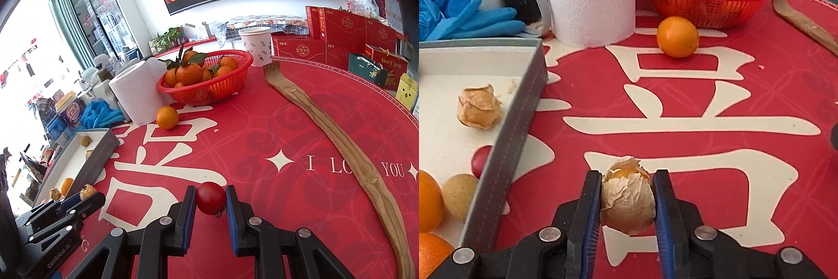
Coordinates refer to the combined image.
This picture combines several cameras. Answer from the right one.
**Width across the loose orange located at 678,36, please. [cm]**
4 cm

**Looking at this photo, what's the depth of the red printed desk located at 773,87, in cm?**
21 cm

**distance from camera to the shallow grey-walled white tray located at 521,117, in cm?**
17 cm

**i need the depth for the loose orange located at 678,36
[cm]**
22 cm

